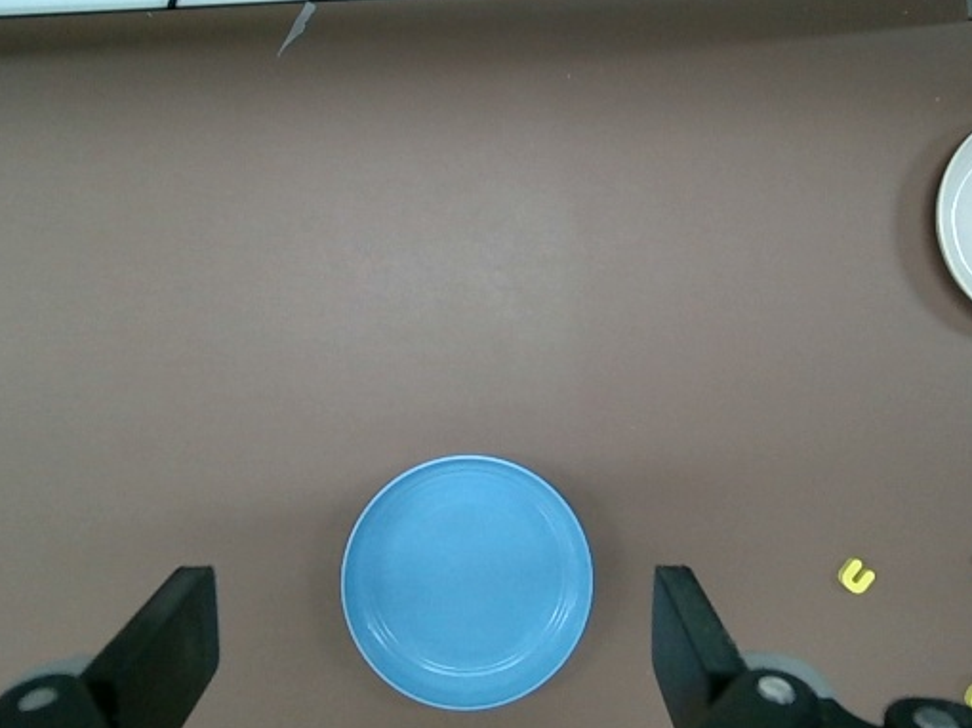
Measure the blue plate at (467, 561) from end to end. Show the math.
True size ~ 19.9 cm
Endpoints: (466, 456), (466, 709)
Size in the image = 709 - 456 = 253 px
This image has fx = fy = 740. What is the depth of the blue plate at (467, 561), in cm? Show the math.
Distance = focal length * true size / size in the image = 740 * 19.9 / 253 = 58.2 cm
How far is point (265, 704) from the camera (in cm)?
59.0
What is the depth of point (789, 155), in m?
0.64
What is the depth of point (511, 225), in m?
0.62
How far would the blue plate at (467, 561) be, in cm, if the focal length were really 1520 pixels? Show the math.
Distance = focal length * true size / size in the image = 1520 * 19.9 / 253 = 119.6 cm
